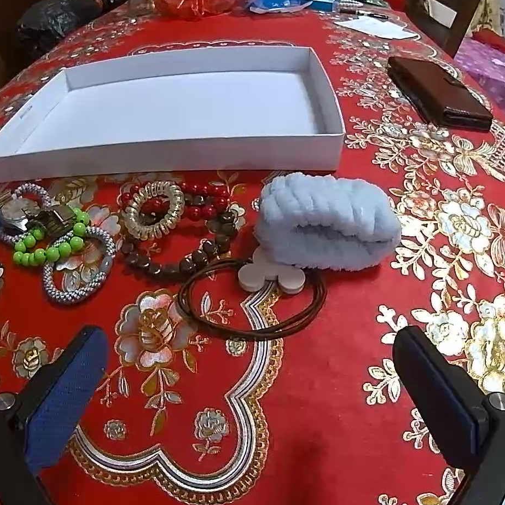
### How must the white tray at pixel [210, 106] translate in the camera frame (left/right, up/down, forward/back) to arrive where the scrunchie at pixel [314, 220] is?
Right: 2.7 inches, down: 4.8 inches, back: 6.3 inches

### Considering only the image's vertical axis, to reach the brown wallet, which way does the scrunchie need to move?
Up

### Does the scrunchie measure wider than 1 inch? Answer yes or no.
Yes

### Relative position in the image: is the brown wallet right or left of the scrunchie?
Right

### The scrunchie is the goal; which way does the brown wallet move relative to the camera: farther or closer?
Closer

